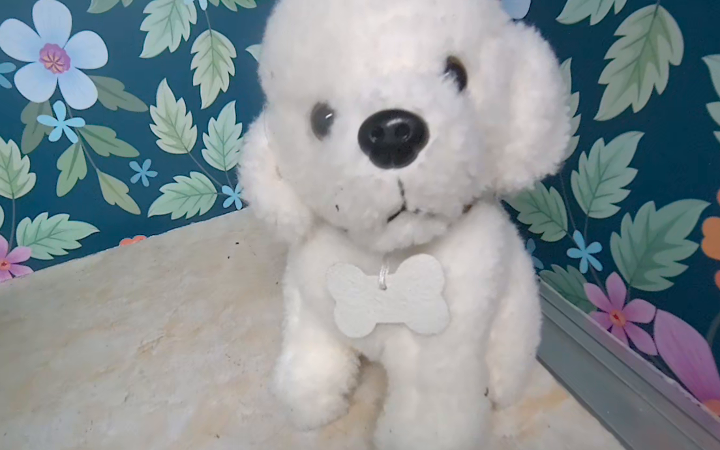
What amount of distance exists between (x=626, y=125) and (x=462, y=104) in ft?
0.684

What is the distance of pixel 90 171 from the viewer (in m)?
0.418

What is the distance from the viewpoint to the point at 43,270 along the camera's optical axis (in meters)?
0.429

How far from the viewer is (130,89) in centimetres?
40.7

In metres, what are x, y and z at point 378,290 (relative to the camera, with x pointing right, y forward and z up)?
(0.008, 0.196, -0.028)

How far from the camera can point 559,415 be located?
0.247 meters

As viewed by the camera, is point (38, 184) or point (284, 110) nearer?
point (284, 110)

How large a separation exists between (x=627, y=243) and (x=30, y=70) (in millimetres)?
505

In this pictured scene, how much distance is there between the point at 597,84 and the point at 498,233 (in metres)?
0.182

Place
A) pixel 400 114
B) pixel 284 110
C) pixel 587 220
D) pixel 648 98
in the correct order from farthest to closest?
pixel 587 220 → pixel 648 98 → pixel 284 110 → pixel 400 114

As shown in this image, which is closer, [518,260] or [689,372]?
[518,260]

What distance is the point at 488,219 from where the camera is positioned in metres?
0.201

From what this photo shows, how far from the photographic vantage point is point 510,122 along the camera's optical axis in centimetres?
18.1

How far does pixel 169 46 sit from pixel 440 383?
374 millimetres

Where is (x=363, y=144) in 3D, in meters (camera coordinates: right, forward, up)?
(0.001, 0.157, 0.026)

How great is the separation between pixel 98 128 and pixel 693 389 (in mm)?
516

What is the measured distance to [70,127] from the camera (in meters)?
0.399

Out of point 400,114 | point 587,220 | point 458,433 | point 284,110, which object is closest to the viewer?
point 400,114

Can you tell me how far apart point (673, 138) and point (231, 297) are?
31.8 cm

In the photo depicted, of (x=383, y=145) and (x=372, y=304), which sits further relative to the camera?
(x=372, y=304)

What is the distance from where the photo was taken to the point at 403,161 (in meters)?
0.155

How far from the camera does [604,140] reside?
0.329m

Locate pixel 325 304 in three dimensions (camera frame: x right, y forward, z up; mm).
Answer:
(-17, 214, -37)
